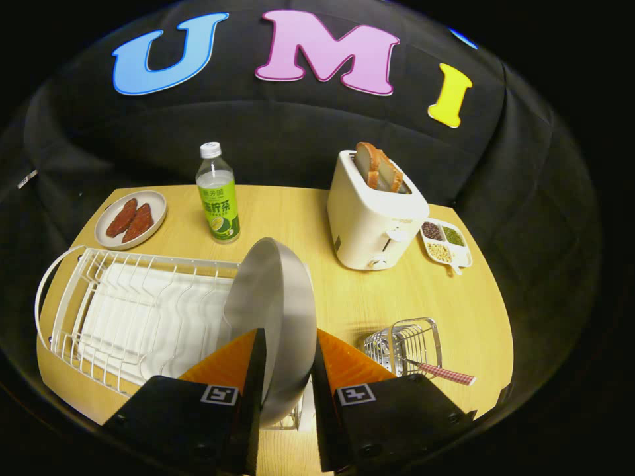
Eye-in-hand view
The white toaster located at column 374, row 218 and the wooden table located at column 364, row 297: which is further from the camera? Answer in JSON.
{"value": "wooden table"}
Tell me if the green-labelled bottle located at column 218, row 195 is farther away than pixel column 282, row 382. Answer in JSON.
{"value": true}
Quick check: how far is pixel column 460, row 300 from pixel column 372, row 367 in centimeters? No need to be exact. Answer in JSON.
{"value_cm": 38}
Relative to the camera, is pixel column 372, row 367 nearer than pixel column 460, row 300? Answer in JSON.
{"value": true}
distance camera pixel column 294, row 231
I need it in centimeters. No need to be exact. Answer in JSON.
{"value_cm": 42}
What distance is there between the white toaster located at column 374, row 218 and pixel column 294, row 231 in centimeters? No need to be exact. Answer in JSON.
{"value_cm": 18}
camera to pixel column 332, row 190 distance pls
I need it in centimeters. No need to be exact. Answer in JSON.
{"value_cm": 43}
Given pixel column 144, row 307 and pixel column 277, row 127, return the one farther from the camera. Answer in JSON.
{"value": "pixel column 277, row 127"}
